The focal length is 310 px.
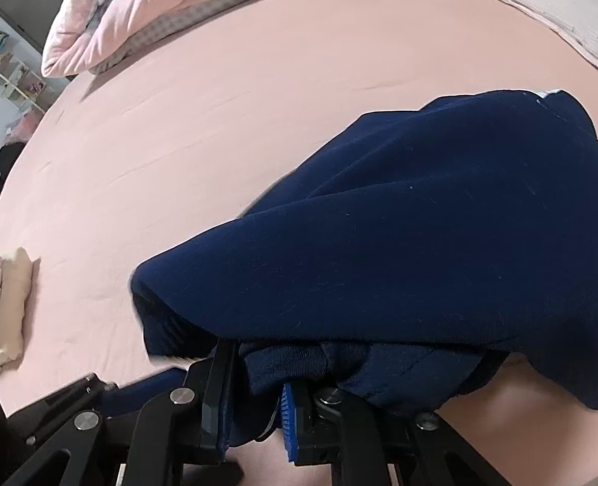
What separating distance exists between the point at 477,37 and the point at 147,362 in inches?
19.56

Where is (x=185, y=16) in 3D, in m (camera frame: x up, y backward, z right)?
(0.622, -0.642, -0.281)

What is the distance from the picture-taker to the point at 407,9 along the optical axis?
346mm

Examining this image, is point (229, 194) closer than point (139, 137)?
Yes

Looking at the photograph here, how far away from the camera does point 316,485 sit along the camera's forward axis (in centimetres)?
14.5

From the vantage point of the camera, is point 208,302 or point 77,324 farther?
point 77,324

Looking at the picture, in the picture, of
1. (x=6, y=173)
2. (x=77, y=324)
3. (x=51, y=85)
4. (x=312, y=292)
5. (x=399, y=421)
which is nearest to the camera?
(x=399, y=421)

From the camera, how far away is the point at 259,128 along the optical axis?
0.314m

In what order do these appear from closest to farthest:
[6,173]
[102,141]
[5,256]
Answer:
[5,256] → [102,141] → [6,173]

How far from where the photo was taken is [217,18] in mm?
610

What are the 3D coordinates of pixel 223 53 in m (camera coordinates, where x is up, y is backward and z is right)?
(0.334, -0.465, -0.122)

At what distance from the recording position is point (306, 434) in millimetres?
67

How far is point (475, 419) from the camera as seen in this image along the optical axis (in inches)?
5.30

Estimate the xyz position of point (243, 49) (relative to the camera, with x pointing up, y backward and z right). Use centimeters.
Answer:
(32.2, -44.0, -8.1)

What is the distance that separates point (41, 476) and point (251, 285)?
89 millimetres

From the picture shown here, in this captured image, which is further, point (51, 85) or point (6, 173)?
point (51, 85)

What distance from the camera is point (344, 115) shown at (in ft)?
0.913

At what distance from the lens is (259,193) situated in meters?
0.269

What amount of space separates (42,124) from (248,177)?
133.2 cm

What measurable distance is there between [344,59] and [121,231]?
0.336 metres

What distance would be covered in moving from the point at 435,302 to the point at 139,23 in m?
0.895

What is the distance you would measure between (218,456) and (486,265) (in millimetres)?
95

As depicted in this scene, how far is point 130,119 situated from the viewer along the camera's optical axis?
48.3cm
